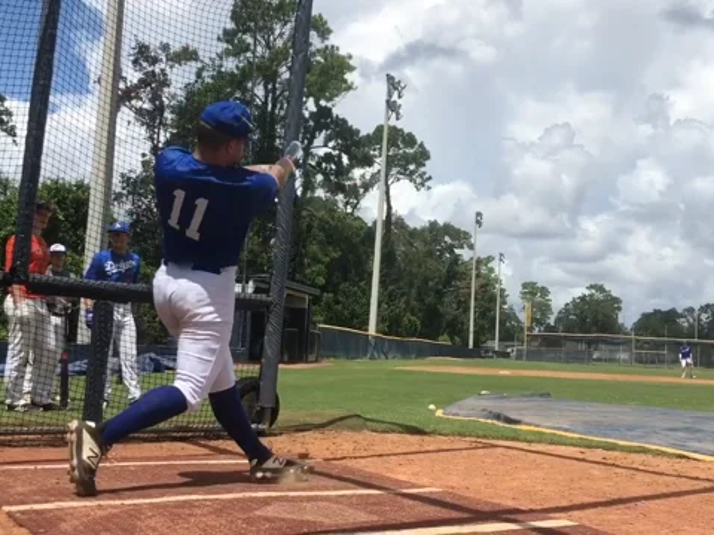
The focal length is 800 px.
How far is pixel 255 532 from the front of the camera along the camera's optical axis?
135 inches

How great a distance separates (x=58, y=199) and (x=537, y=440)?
16.7ft

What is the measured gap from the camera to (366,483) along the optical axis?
15.6 feet

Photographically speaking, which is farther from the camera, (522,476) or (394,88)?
(394,88)

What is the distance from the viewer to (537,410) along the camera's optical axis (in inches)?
395

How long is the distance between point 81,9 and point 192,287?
8.80 feet

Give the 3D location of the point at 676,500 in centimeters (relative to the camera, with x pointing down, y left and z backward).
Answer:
(140, -191, -473)

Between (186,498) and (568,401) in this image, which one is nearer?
(186,498)

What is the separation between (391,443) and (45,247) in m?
3.79

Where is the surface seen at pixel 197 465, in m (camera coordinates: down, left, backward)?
(1.28, 1.03, -5.23)

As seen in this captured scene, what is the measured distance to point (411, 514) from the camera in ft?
12.7

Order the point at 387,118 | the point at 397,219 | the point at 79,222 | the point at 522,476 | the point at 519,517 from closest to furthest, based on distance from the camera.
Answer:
the point at 519,517
the point at 522,476
the point at 79,222
the point at 387,118
the point at 397,219

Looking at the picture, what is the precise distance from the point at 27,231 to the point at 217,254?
5.21 ft

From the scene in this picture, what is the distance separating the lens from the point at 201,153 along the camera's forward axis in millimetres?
4348

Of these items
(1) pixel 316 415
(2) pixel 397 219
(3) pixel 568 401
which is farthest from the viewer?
(2) pixel 397 219

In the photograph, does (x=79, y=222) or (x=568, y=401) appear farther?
(x=568, y=401)

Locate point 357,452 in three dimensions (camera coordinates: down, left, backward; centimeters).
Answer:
(141, -1, -610)

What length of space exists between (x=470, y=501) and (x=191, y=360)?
167 centimetres

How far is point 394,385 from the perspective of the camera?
53.4 ft

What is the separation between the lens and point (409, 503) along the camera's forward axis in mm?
4171

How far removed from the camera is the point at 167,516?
3.67 meters

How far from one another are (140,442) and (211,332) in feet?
7.81

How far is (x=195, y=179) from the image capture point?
4.20m
